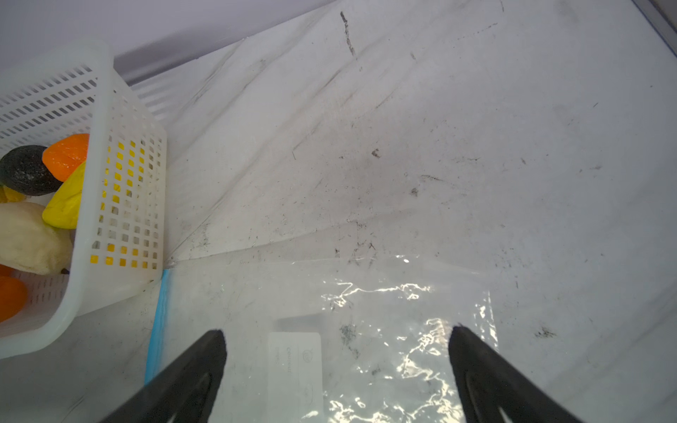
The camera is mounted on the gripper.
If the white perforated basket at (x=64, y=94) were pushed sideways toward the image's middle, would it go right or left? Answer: right
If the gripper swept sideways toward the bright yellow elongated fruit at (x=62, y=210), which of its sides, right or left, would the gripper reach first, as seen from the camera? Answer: right
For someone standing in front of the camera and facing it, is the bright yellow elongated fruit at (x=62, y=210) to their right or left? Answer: right
